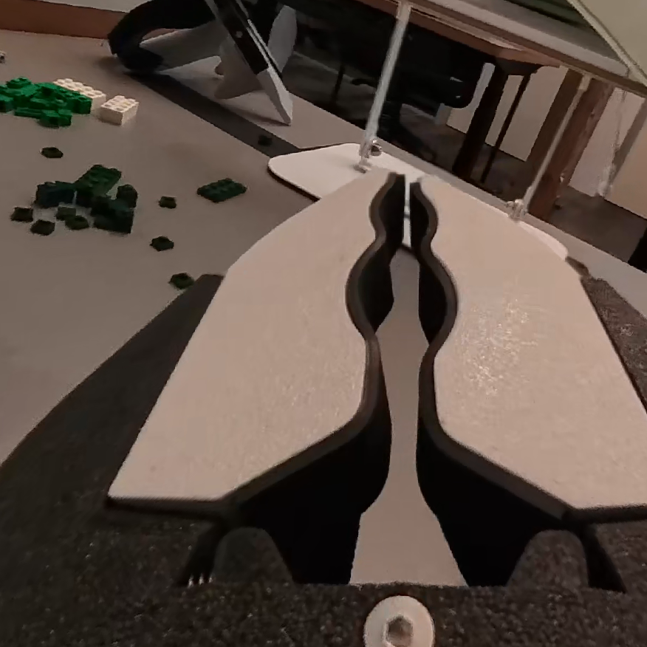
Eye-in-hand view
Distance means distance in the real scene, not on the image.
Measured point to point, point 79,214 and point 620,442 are 30.8 cm apart.
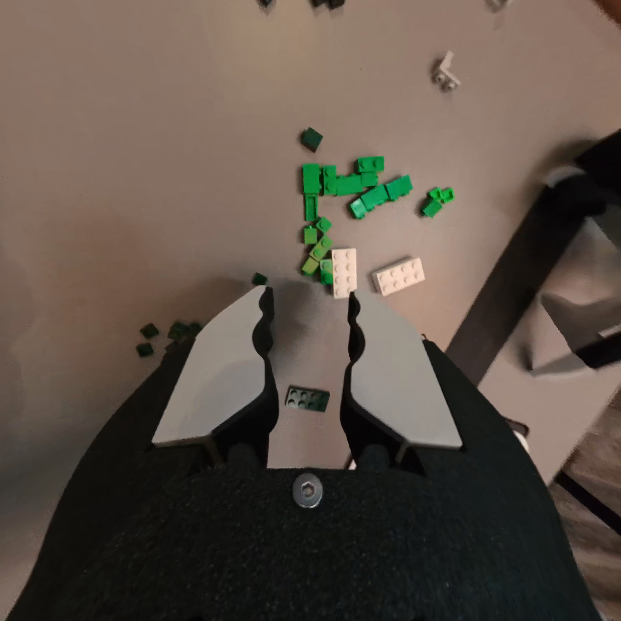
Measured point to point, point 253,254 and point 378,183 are 9.4 cm apart.
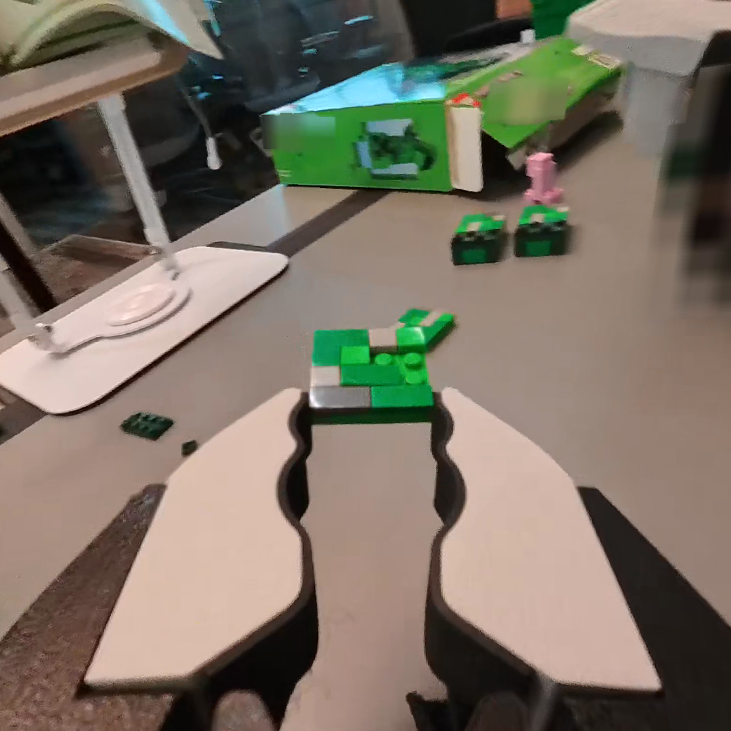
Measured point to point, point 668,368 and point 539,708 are 22.1 cm apart.
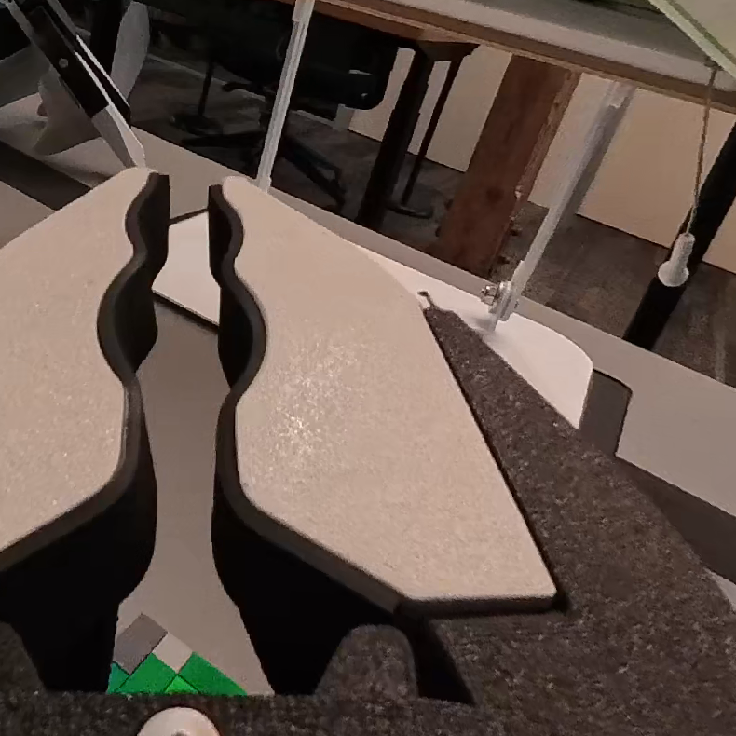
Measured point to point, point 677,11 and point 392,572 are 25.1 cm apart.
